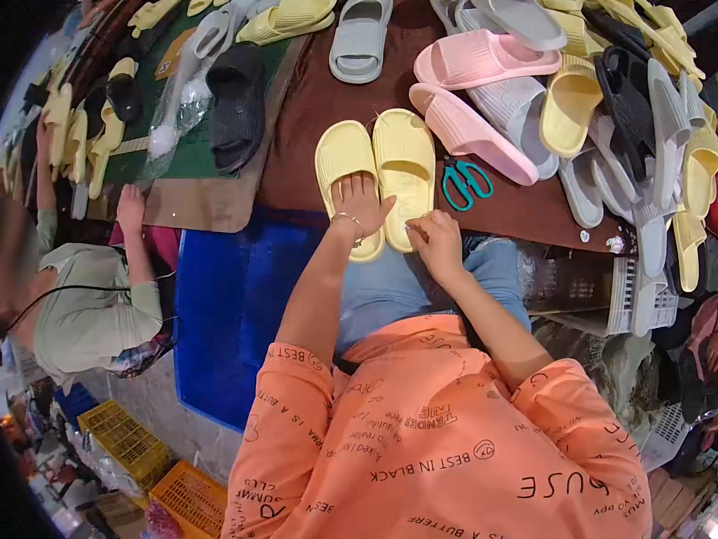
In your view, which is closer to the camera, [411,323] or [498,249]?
[411,323]

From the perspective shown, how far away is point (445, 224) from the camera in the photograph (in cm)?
41.0

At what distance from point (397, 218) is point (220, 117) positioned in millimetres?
412

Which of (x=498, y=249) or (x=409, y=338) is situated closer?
(x=409, y=338)

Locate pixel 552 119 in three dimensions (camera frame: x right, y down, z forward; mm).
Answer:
(313, -258, 328)

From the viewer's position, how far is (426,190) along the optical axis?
0.447m

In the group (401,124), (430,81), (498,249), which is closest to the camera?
(430,81)

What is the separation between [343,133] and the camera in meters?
0.443

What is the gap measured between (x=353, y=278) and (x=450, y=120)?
30.3 cm

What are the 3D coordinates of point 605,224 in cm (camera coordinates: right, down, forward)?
(52.0, -10.1, 41.2)

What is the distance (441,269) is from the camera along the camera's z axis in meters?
0.398

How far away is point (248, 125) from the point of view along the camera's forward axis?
44.9cm

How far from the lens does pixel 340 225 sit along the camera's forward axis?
0.377 meters

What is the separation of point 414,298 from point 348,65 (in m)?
0.467

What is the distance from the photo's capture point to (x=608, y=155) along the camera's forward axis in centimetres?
31.8

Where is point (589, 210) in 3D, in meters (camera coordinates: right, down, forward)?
(0.455, -0.124, 0.402)

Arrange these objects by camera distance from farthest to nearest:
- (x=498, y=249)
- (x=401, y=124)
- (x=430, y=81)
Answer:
(x=498, y=249), (x=401, y=124), (x=430, y=81)

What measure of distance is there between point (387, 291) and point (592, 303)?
99.8cm

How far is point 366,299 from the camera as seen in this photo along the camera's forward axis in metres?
0.457

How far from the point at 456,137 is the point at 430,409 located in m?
0.372

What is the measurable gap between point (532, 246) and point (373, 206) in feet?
2.395

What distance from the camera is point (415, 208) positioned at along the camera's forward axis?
17.97 inches
